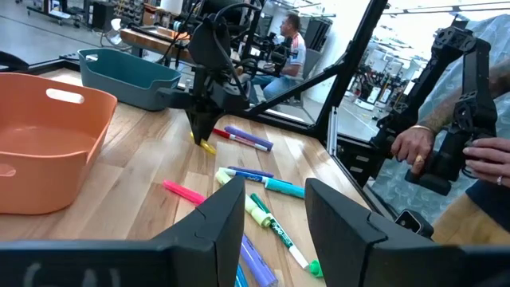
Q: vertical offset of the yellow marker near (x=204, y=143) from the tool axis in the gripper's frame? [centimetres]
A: down by 11.6
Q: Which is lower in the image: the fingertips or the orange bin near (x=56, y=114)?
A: the fingertips
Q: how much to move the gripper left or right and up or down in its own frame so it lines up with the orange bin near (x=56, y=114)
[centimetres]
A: left by 31.7, down by 3.1
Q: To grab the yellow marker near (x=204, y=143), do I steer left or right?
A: left
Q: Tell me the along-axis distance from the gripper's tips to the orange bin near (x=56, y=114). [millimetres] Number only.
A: 285
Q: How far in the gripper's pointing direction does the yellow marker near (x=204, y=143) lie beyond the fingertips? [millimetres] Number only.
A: 390
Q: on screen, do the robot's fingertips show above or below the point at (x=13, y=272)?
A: above
